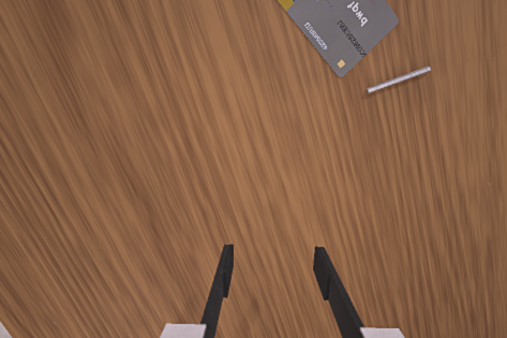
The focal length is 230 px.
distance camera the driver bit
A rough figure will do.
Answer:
166 mm.
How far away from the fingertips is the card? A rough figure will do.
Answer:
About 163 mm straight-line.
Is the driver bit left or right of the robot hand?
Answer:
Right, no doubt.
